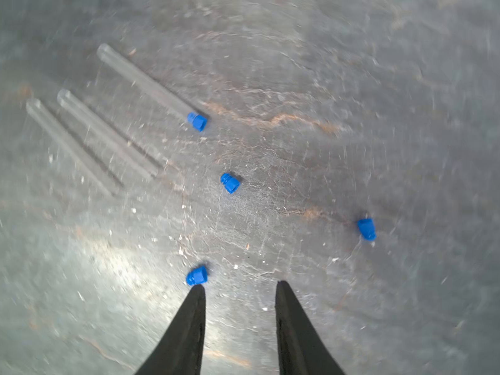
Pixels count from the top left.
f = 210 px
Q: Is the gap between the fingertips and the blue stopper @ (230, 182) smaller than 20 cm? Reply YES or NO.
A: YES
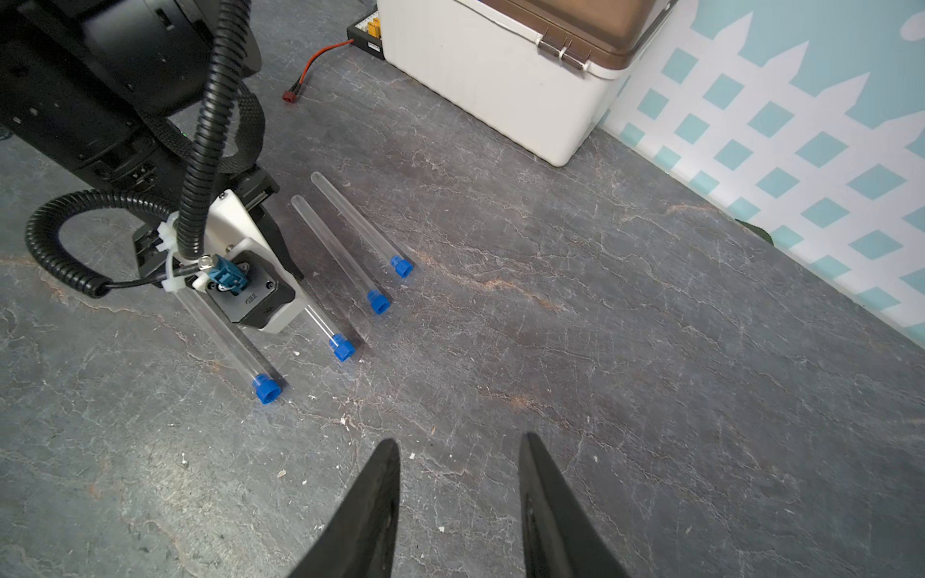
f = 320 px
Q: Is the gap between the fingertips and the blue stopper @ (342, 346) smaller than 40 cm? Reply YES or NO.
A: YES
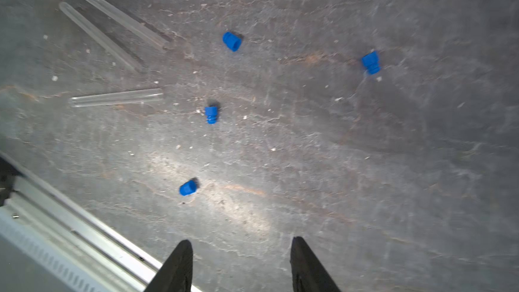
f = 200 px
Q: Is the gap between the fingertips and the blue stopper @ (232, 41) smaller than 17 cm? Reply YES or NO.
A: NO
